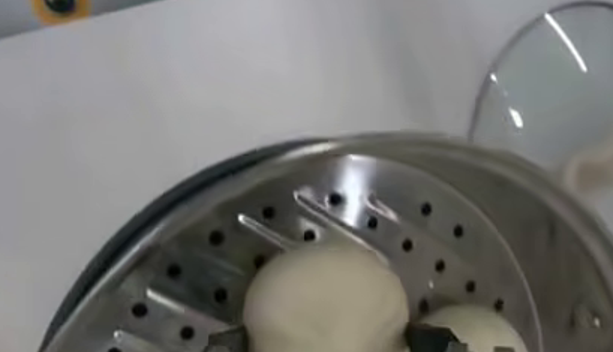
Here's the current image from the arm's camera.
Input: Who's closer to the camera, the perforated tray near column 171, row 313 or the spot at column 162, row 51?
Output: perforated tray near column 171, row 313
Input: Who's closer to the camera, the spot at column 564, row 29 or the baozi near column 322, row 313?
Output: baozi near column 322, row 313
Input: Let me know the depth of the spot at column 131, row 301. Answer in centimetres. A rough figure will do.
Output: 22
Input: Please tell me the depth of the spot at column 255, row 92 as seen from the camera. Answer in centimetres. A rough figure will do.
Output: 39
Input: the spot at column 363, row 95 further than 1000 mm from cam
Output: No
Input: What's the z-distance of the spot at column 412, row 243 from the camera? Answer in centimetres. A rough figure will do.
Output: 27
